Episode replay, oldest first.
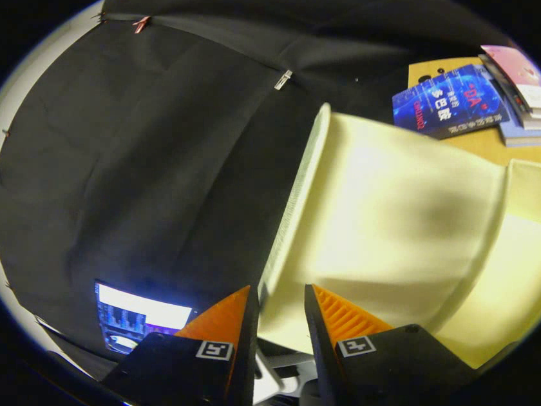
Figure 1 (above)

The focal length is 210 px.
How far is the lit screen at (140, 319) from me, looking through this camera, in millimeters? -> That's 535 mm.
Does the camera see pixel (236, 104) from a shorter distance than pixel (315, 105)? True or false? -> true
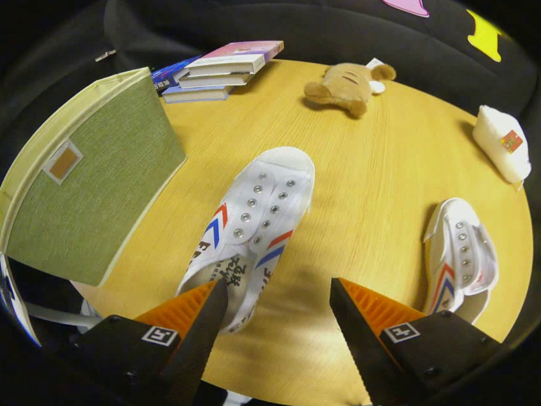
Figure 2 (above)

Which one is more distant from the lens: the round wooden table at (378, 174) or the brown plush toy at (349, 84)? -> I think the brown plush toy.
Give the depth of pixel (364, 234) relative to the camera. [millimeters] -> It's about 221 mm away.
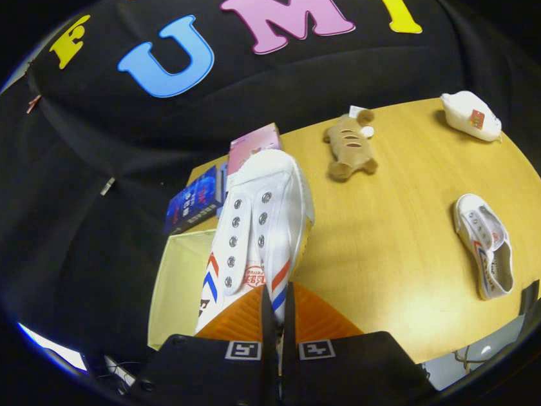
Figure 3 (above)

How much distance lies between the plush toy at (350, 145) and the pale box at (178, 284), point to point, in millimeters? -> Straight line: 524 mm.
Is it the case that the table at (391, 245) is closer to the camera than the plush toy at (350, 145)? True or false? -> true
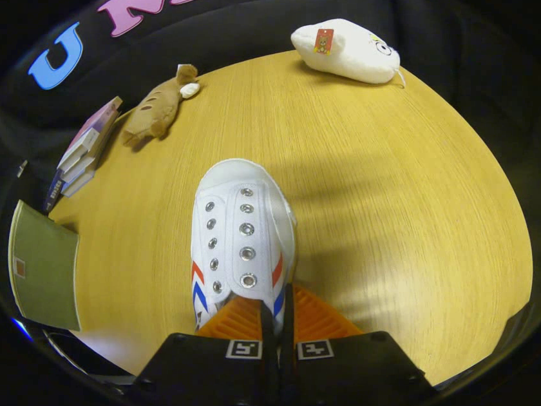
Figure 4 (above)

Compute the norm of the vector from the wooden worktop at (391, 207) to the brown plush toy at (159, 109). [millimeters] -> It's about 423 mm.
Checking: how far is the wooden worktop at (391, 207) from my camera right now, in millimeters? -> Maybe 168 mm.
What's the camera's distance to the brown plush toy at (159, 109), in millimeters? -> Maybe 333 mm.
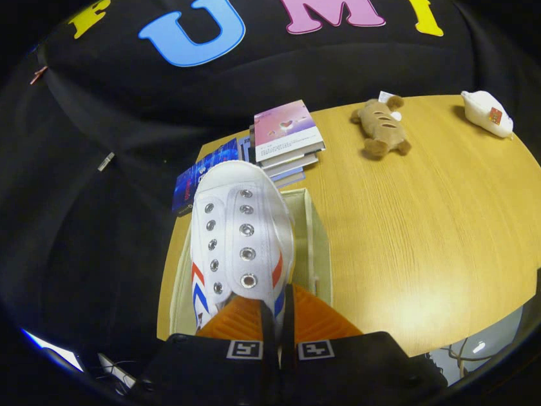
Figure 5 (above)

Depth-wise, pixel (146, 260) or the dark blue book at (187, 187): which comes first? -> Should be the dark blue book at (187, 187).
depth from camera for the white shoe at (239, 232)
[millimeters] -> That's 139 mm.
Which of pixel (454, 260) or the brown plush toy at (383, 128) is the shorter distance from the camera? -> Pixel (454, 260), it seems.
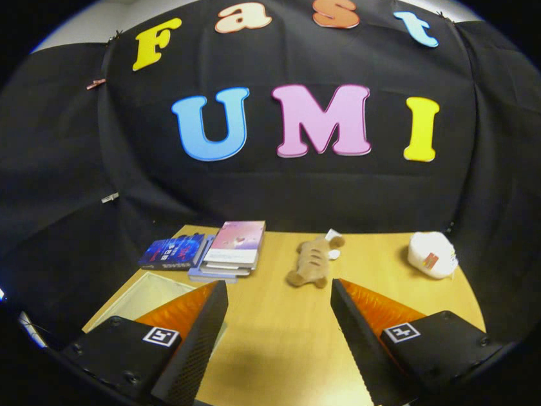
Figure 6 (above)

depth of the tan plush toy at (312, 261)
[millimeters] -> 592 mm or so.
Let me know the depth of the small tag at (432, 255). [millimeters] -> About 442 mm.
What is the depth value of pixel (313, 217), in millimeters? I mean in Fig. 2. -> The camera is 239 mm from pixel (313, 217).
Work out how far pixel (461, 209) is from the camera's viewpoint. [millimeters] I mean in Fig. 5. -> Close to 296 mm.
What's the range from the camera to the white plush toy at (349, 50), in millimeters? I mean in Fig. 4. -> 204 mm or so.
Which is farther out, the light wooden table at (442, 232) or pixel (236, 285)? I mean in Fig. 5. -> I'd go with the light wooden table at (442, 232).
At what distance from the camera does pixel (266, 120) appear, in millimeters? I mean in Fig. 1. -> Estimated at 649 mm.
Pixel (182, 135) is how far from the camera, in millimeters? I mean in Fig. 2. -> Maybe 339 mm.
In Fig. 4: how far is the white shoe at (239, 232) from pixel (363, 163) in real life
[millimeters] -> I get 147 mm.
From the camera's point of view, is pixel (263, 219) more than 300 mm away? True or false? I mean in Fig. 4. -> false
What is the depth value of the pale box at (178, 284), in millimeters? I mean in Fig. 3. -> 377 mm.
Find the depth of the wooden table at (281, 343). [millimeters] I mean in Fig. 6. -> That's 392 mm.
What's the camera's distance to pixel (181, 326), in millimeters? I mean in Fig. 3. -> Somewhere near 332 mm.
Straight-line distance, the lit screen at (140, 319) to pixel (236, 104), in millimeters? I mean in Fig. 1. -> ~910 mm
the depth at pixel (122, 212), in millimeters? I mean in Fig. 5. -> Roughly 751 mm.
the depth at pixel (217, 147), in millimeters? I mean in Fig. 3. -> Its depth is about 831 mm.
